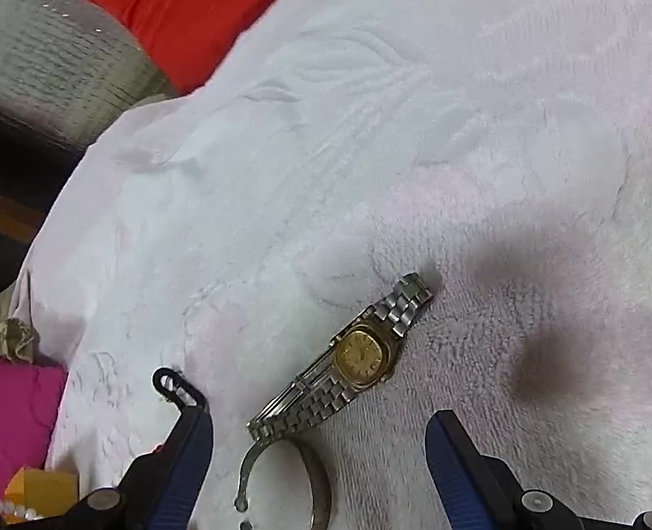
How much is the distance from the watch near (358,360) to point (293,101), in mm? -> I get 213 mm.
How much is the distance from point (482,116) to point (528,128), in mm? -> I get 25 mm.
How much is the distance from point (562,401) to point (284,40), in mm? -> I get 399 mm.
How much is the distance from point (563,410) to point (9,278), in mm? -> I get 1200 mm.
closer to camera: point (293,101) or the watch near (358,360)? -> The watch near (358,360), by the look of it.
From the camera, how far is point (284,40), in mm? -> Roughly 393 mm from the viewpoint.
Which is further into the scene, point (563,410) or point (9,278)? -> I think point (9,278).
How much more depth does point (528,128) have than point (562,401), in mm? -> It's 42 mm farther away.
